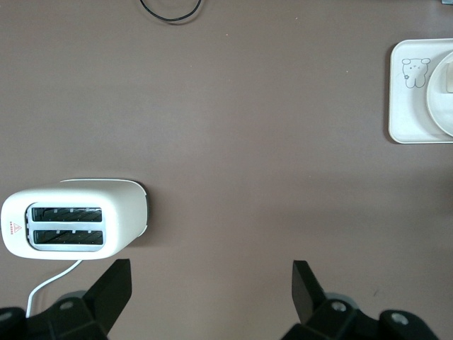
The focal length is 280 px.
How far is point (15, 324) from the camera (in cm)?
9.4
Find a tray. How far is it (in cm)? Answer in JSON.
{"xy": [403, 106], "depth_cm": 60.0}
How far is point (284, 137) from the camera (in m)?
0.617
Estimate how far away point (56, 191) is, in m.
0.488
